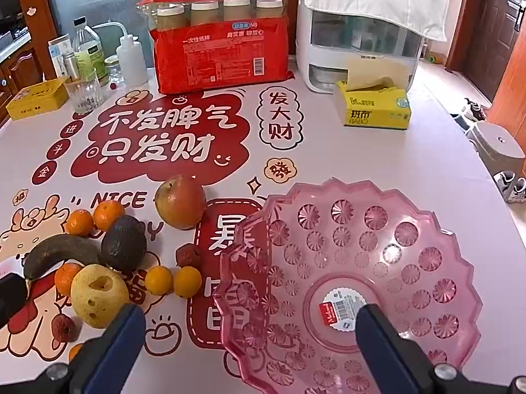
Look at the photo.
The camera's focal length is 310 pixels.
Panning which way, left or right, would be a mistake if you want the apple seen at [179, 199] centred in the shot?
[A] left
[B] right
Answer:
[B]
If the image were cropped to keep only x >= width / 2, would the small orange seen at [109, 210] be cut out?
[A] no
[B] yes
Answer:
[B]
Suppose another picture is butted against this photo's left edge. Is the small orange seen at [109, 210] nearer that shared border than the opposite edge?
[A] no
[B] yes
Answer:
[B]
